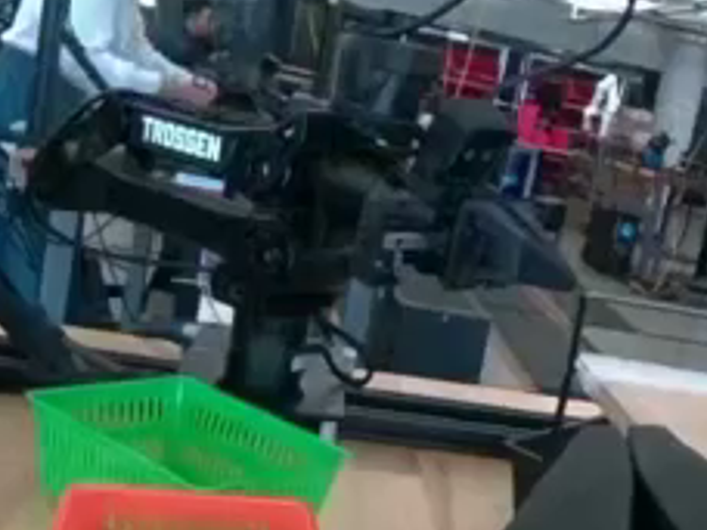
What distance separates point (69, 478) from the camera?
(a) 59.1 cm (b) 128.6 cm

a

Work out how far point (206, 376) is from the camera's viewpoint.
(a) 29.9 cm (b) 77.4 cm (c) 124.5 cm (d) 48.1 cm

b

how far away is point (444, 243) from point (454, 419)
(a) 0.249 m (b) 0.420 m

a

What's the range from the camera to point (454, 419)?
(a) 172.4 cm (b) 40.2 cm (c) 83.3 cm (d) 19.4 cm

c

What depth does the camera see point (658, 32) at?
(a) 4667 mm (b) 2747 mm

a

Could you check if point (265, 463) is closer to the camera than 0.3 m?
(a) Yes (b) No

b

